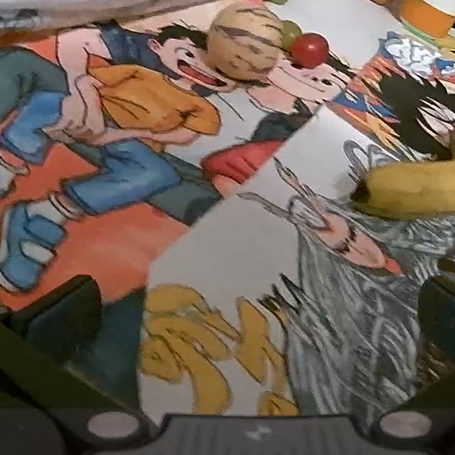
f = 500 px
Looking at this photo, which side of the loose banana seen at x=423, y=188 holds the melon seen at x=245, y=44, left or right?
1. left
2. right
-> 1
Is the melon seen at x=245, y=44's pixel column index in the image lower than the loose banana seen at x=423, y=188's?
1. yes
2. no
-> 1
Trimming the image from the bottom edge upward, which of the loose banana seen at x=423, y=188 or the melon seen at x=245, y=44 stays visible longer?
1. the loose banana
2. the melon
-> 2
